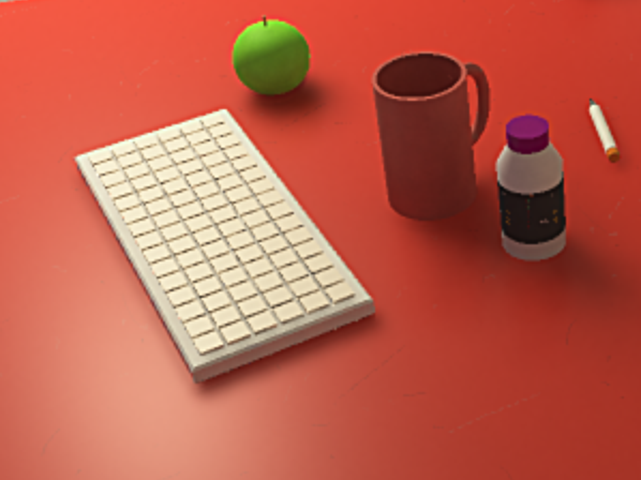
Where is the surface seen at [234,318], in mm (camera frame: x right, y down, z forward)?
(-57, 53, 956)

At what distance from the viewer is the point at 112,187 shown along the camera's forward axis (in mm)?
1105

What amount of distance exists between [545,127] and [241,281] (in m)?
0.239

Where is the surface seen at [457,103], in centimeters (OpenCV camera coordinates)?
(9.8, -9.9, 99.2)

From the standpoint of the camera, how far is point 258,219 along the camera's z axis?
41.09 inches

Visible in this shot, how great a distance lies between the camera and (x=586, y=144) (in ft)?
3.584

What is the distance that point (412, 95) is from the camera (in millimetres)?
1050

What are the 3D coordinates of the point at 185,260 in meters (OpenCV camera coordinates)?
(-0.095, 0.014, 1.016)

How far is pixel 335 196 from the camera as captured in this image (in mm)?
1084

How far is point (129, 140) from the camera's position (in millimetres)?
1164

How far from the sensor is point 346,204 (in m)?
1.073

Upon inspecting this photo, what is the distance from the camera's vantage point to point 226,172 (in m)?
1.101

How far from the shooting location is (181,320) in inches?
37.98
